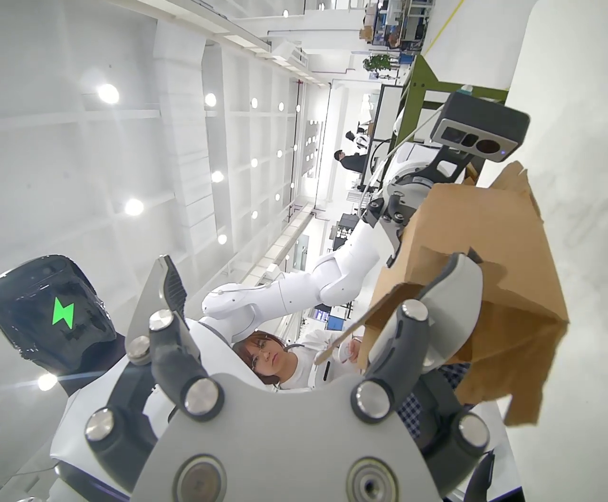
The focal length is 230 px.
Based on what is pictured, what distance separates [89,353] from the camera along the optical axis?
39.3 centimetres

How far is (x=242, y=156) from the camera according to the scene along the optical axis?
206.72 inches

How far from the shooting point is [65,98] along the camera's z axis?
2797mm

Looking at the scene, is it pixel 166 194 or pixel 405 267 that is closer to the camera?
pixel 405 267

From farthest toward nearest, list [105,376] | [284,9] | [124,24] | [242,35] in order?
[284,9]
[242,35]
[124,24]
[105,376]

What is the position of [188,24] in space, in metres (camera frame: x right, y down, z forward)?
(-1.850, -3.665, 3.650)

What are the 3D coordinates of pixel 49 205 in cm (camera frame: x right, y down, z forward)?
(-338.1, -43.3, 287.2)

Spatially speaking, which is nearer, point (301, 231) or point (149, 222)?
point (149, 222)

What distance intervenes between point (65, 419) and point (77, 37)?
15.125 ft

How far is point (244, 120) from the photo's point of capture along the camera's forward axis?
5.14 m

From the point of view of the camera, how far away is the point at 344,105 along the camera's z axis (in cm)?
581.1

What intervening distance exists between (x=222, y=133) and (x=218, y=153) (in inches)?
16.39

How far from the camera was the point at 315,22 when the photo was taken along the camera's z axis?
13.841 feet

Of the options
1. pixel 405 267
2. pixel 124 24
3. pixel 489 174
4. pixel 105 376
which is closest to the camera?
pixel 405 267

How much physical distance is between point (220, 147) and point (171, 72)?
4.876 ft

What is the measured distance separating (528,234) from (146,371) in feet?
0.73

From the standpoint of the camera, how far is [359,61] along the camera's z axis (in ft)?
16.65

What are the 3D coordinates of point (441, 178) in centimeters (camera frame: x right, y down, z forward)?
(16.6, -6.8, 25.3)

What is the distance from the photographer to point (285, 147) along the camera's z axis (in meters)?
6.61

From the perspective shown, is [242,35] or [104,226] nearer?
[104,226]

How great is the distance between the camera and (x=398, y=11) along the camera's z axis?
11.166ft

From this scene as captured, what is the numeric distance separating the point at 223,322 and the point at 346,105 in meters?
6.55

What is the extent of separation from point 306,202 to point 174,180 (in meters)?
3.81
